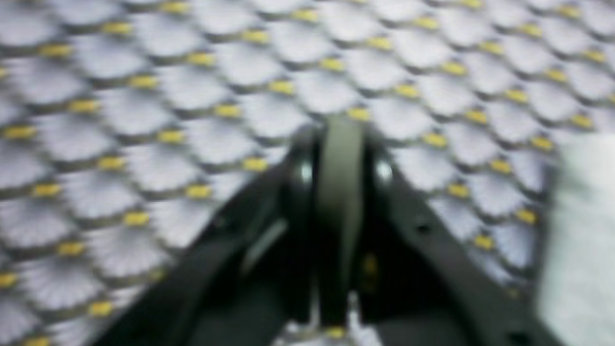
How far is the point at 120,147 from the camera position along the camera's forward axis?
0.692 feet

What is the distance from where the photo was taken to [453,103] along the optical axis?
0.236 meters

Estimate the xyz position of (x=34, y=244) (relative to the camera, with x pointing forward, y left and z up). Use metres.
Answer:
(0.198, 0.111, -0.029)

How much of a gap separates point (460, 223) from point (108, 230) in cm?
15.7

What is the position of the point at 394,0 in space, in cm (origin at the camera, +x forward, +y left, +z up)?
(24.4, -4.5, 8.8)

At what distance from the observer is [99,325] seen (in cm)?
19.4

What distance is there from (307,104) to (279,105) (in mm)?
13

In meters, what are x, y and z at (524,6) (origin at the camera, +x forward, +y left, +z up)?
(0.253, -0.117, 0.089)

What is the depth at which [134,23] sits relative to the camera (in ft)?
0.729

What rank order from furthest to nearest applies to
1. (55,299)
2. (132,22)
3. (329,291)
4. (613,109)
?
(613,109)
(132,22)
(55,299)
(329,291)

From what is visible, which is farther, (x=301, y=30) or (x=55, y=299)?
(x=301, y=30)

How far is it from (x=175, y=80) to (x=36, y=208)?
0.260 feet

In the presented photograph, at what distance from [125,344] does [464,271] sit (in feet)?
0.165

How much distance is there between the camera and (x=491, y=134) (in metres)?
0.236

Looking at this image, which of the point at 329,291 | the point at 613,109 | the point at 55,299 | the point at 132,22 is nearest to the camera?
the point at 329,291

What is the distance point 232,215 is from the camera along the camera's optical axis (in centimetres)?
8.9

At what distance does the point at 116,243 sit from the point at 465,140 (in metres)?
0.167

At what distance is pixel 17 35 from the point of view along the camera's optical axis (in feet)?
0.699

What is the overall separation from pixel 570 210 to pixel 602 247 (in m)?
0.021

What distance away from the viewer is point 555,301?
20.7 cm

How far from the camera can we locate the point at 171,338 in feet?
0.203

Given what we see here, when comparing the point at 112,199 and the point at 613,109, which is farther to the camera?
the point at 613,109
